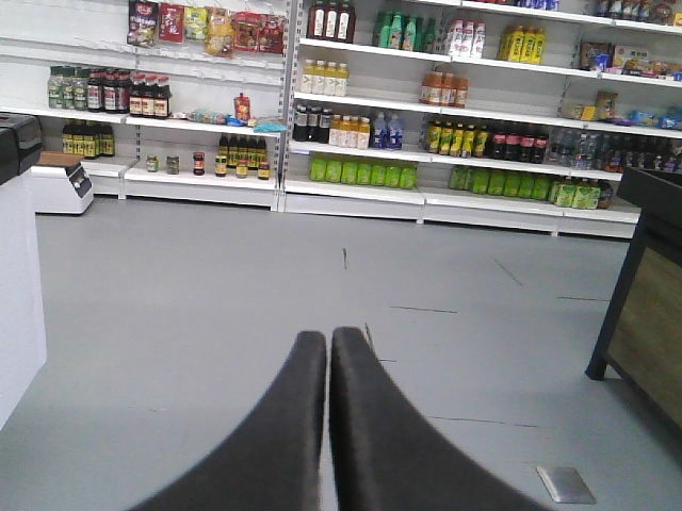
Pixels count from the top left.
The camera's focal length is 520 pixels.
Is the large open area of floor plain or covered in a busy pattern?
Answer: plain, with a few thin lines
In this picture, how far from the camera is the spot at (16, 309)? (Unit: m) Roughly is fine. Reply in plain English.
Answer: It's roughly 0.9 metres from the lens.
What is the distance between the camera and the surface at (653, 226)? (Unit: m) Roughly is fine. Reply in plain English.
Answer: 1.6 metres from the camera.
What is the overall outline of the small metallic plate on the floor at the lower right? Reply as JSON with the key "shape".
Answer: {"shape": "four-sided"}
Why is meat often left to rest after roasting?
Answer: Resting helps the meat hold on to more of its juices when it is sliced.
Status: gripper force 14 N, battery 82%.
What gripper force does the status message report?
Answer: 14 N
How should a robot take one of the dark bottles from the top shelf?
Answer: Grip it gently but firmly around the body, keep it upright, and avoid knocking the bottles beside it.
